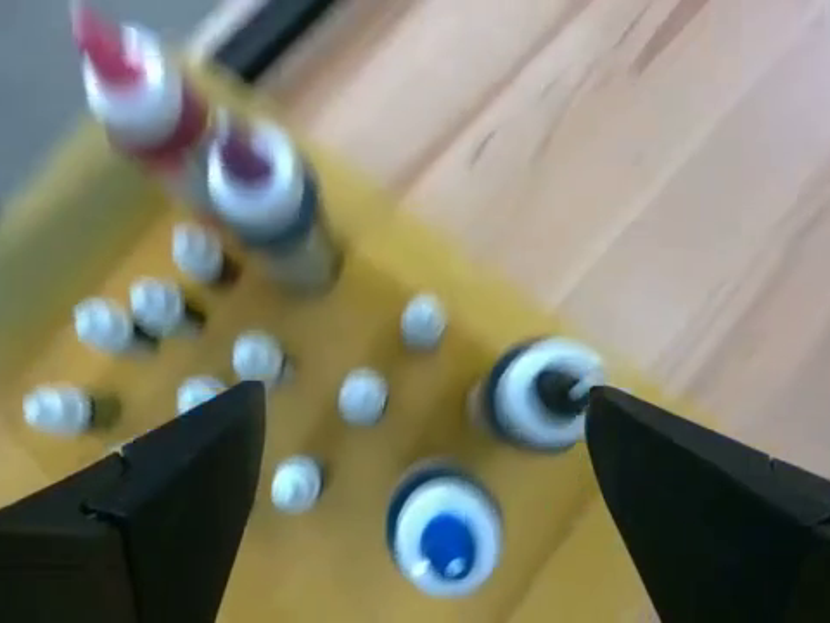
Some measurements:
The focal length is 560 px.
The gap between the jaw tips and the blue cap is about two inches.
